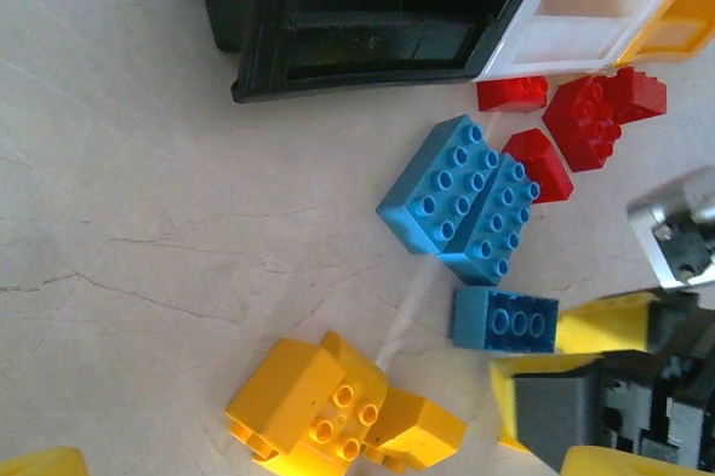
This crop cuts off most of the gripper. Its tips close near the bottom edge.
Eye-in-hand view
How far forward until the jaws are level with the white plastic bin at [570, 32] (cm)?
19.5 cm from the fingertips.
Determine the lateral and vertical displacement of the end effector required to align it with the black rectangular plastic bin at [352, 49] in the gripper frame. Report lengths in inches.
You'd move 0.4 in right and 3.0 in up.
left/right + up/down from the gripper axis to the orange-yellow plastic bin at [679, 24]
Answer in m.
Shift 0.226 m right and 0.093 m up.
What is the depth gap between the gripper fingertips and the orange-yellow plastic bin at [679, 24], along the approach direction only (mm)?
It's 273 mm.
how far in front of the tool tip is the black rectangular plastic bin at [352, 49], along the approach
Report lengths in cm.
11.8 cm from the fingertips.
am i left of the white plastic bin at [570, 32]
Yes
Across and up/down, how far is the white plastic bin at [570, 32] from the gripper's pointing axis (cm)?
Shift 12.2 cm right and 8.6 cm up.
